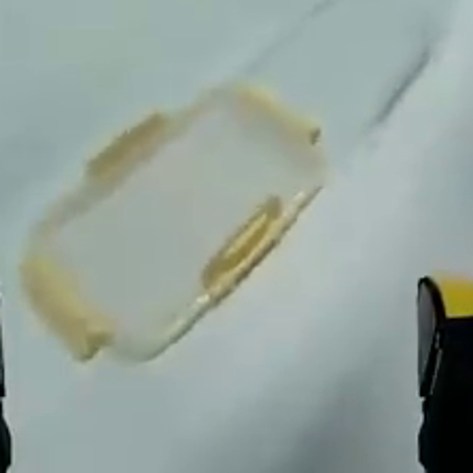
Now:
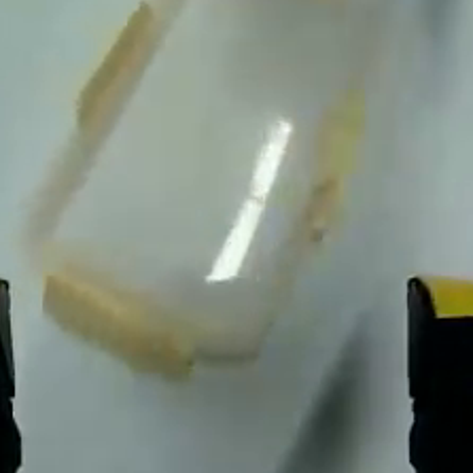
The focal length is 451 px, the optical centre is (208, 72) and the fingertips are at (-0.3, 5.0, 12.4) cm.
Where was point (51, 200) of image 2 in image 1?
[50, 220]
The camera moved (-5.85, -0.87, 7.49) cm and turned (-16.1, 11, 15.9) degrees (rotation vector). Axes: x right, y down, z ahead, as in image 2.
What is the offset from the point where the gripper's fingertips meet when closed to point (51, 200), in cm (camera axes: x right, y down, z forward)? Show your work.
In image 1: (50, 220)
Lens distortion: too large to triangulate
Depth by eye ≈ 18.0 cm
Right of the camera ≈ -6.7 cm
Down from the camera ≈ 5.5 cm
From the fingertips = (right, down, depth) - fingertips = (-6.7, 5.5, 18.0) - (-0.3, 5.0, 12.4) = (-6.4, 0.5, 5.6) cm
If I closed now, would that point be between the fingertips? no
